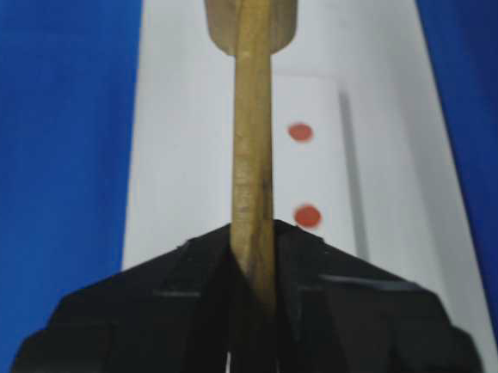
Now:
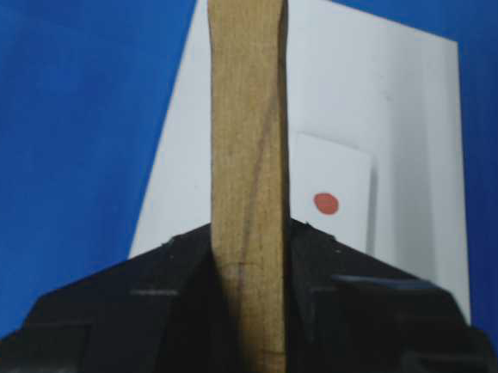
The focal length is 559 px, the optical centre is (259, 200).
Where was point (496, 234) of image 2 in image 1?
[480, 133]
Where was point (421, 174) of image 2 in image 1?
[393, 92]
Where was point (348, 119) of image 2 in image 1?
[313, 56]
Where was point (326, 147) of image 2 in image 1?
[292, 82]
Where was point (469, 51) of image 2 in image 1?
out of view
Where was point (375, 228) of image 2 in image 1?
[357, 149]
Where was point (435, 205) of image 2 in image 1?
[413, 118]
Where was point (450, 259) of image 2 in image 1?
[436, 164]
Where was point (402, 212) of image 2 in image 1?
[381, 131]
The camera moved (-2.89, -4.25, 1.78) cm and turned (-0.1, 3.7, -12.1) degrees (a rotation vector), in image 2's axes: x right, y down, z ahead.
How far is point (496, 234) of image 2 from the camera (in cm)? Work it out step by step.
Same point in image 1: (480, 133)
Lens distortion: small
With the camera's turn undone = (480, 133) rotated by (0.1, -3.7, 12.1) degrees = (448, 177)
Shift in y = 177 - 234 = -57 px
Pixels from centre = 177 - 200 = -23 px
Depth = (focal length * move down - pixels from centre * move ahead) / shift = (559 * (-4.25) - (-23) * 1.78) / (-57) = (-2375.75 - (-40.94)) / (-57) = -2334.81 / (-57) = 41.0 cm
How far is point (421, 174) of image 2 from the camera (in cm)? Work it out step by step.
Same point in image 1: (393, 92)
Lens distortion: small
With the camera's turn undone = (393, 92) rotated by (0.1, -3.7, 12.1) degrees = (375, 119)
Shift in y = 119 - 174 = -55 px
Pixels from centre = 119 - 200 = -81 px
Depth = (focal length * move down - pixels from centre * move ahead) / shift = (559 * (-4.25) - (-81) * 1.78) / (-55) = (-2375.75 - (-144.18)) / (-55) = -2231.57 / (-55) = 40.6 cm
